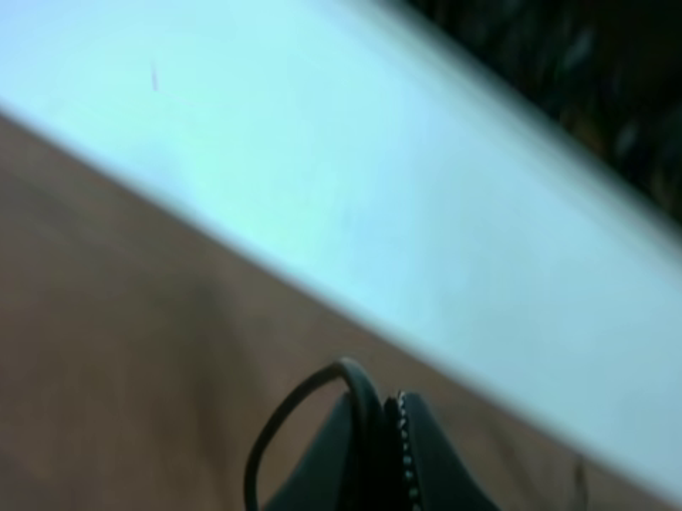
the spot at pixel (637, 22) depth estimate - 45.1 cm
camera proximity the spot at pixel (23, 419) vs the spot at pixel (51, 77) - the spot at pixel (23, 419)
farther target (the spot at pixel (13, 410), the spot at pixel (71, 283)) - the spot at pixel (71, 283)
